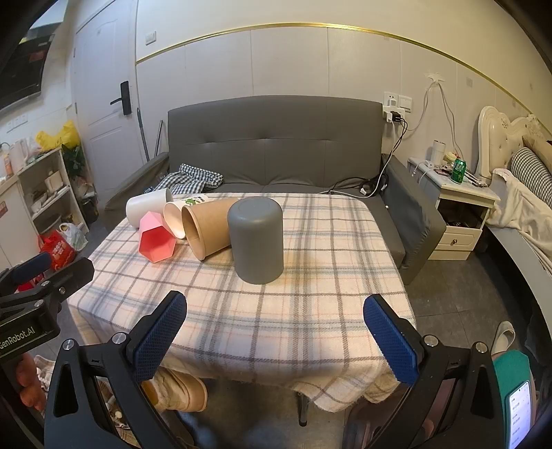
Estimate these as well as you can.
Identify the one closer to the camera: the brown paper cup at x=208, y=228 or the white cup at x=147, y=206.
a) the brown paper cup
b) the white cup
a) the brown paper cup
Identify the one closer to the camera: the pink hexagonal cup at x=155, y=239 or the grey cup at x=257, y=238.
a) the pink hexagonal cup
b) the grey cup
b) the grey cup
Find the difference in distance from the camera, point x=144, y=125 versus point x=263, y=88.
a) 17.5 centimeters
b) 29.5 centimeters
a) 17.5 centimeters
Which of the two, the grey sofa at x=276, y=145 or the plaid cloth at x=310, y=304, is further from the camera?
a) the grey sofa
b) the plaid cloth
a) the grey sofa
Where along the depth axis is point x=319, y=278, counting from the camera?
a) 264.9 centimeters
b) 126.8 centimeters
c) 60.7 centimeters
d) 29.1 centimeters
d) 29.1 centimeters
